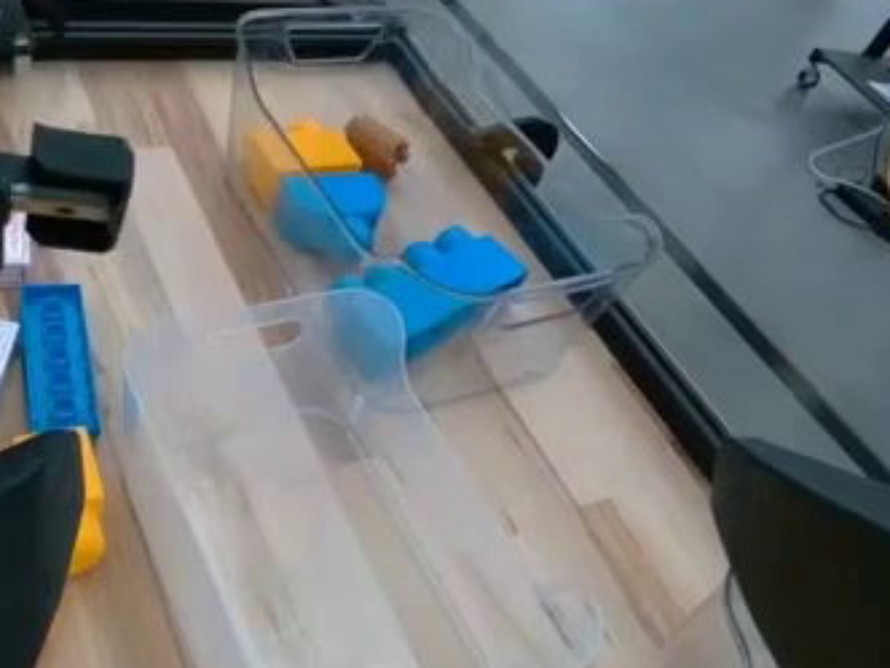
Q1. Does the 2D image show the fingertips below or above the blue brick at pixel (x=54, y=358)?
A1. below

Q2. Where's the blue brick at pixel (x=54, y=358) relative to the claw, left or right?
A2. left

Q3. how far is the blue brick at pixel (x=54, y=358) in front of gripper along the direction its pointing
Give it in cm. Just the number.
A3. 30.9

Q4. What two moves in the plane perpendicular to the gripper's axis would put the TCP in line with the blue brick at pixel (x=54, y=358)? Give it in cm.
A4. left: 14.5, down: 11.7

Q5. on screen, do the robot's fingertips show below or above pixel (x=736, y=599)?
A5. above

